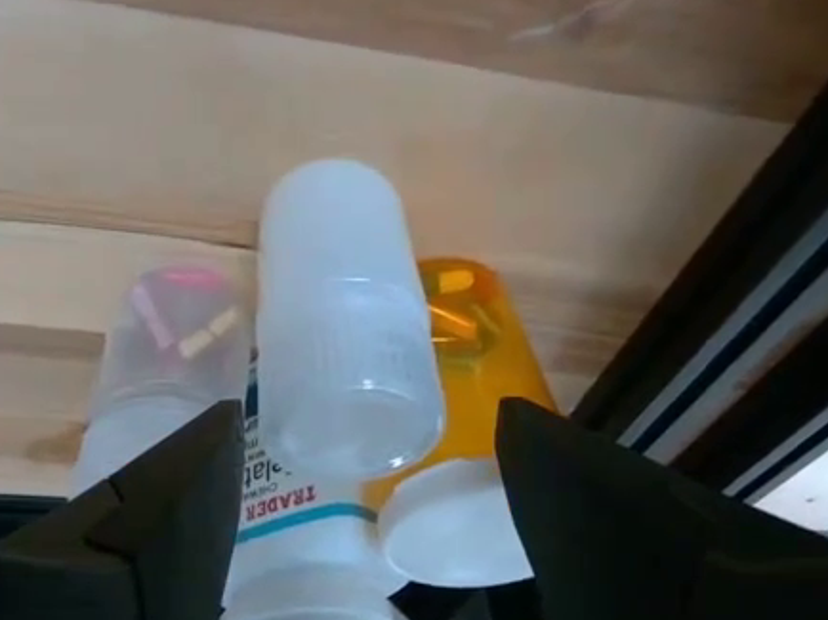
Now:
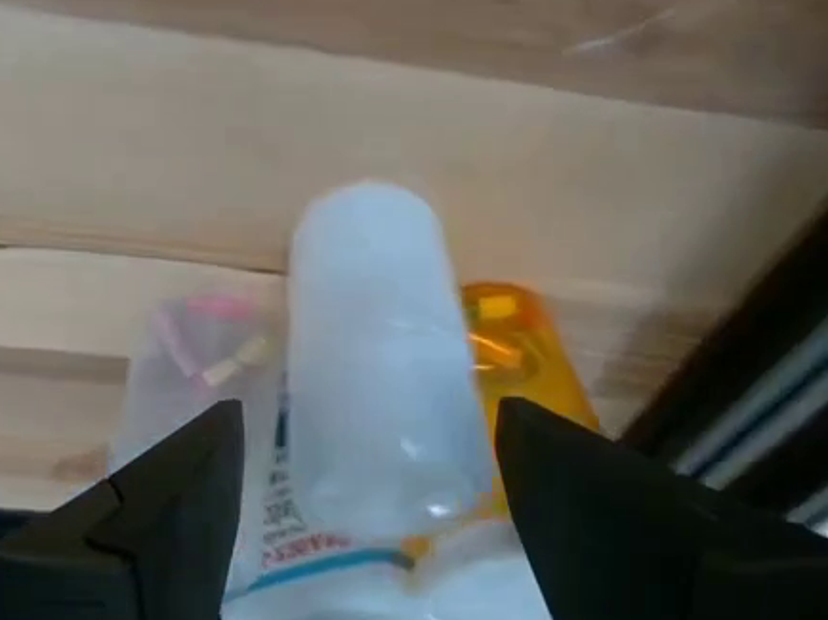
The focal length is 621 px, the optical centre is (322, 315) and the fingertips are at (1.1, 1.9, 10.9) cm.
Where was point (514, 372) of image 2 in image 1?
[471, 344]
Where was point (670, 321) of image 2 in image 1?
[615, 297]
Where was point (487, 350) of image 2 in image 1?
[446, 322]
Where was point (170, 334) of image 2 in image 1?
[146, 307]
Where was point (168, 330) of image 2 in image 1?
[144, 303]
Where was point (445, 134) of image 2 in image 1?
[404, 114]
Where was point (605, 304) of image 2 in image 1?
[554, 279]
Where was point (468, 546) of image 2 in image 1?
[426, 489]
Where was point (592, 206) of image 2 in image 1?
[539, 185]
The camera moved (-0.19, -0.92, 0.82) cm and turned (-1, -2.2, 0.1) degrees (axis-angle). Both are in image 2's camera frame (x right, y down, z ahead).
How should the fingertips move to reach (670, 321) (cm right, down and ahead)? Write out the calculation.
Same point in image 1: (615, 297)
Lens distortion: small
Corrected for the turn = (615, 297) rotated by (1, 2.2, -0.1) degrees = (645, 285)
Disparity in y = 285 - 321 = -36 px
Pixels from centre = 285 - 315 = -30 px
Depth = (focal length * move down - pixels from centre * move ahead) / disparity = (621 * (-0.92) - (-30) * 0.82) / (-36) = (-571.32 - (-24.6)) / (-36) = -546.72 / (-36) = 15.2 cm
Right of the camera = (x - centre x) * depth / focal length = (670 - 322) * 15.2 / 621 = 8.5 cm
Down from the camera = (y - centre y) * depth / focal length = (321 - 315) * 15.2 / 621 = 0.1 cm
Offset = (right, down, depth) - fingertips = (8.5, 0.1, 15.2) - (1.1, 1.9, 10.9) = (7.4, -1.8, 4.3) cm
Between the fingers? no
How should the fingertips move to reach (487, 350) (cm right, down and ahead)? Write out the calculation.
Same point in image 1: (446, 322)
Lens distortion: small
Corrected for the turn = (446, 322) rotated by (1, 2.2, -0.1) degrees = (471, 311)
Disparity in y = 311 - 350 = -39 px
Pixels from centre = 311 - 315 = -4 px
Depth = (focal length * move down - pixels from centre * move ahead) / disparity = (621 * (-0.92) - (-4) * 0.82) / (-39) = (-571.32 - (-3.28)) / (-39) = -568.04 / (-39) = 14.6 cm
Right of the camera = (x - centre x) * depth / focal length = (487 - 322) * 14.6 / 621 = 3.9 cm
Down from the camera = (y - centre y) * depth / focal length = (350 - 315) * 14.6 / 621 = 0.8 cm
Offset = (right, down, depth) - fingertips = (3.9, 0.8, 14.6) - (1.1, 1.9, 10.9) = (2.8, -1.1, 3.7) cm
Between the fingers? no
